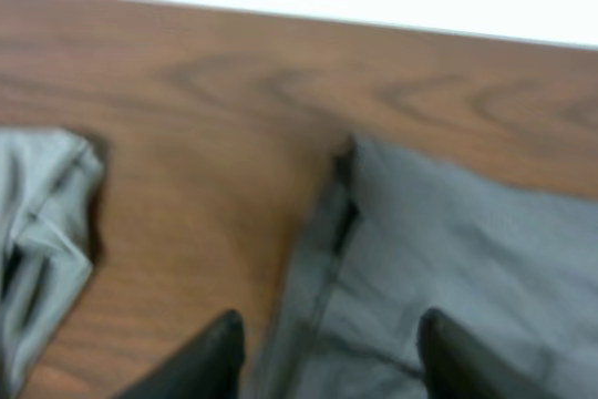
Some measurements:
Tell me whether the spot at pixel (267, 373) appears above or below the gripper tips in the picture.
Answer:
below
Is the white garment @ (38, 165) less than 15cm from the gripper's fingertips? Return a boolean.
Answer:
false
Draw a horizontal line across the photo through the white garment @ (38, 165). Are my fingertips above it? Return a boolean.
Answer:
false
